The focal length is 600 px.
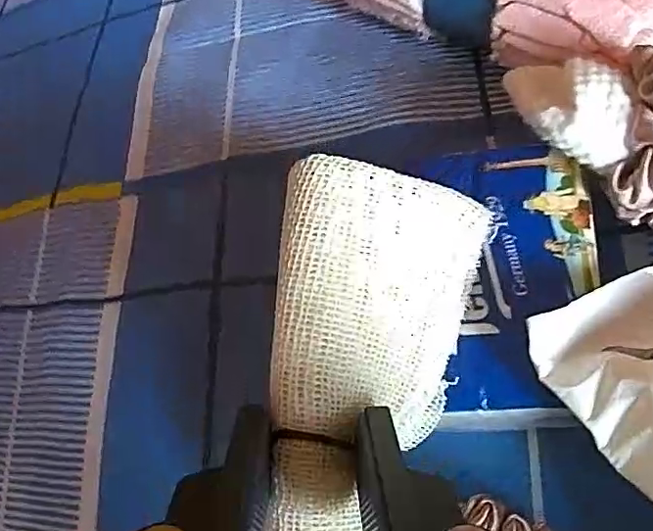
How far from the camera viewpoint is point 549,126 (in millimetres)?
147

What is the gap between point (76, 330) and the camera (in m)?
0.202

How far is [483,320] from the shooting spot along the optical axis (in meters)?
0.141

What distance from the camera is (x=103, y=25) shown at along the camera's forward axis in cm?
27.7

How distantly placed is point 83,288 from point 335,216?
0.126 meters

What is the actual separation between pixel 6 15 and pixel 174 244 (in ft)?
0.783

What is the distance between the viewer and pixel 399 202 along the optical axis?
0.125m

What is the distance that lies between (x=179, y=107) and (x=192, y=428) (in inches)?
5.12

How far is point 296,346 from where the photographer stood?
0.123 m

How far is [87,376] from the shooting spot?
0.193 metres

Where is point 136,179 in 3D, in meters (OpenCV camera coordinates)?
(-0.074, -0.033, 0.224)

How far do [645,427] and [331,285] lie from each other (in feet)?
0.235

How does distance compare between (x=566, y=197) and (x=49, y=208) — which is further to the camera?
(x=49, y=208)

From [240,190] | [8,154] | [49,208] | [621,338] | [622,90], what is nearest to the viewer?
[621,338]

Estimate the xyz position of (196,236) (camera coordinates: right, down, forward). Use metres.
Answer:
(-0.045, -0.010, 0.206)

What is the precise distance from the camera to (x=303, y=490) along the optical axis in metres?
0.113

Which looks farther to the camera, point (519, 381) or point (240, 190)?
point (240, 190)

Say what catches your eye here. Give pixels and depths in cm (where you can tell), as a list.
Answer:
- blue checked bedspread (91, 129): 24.4 cm
- white mesh cloth roll (355, 306)
- pink rolled towel (522, 2): 17.4 cm
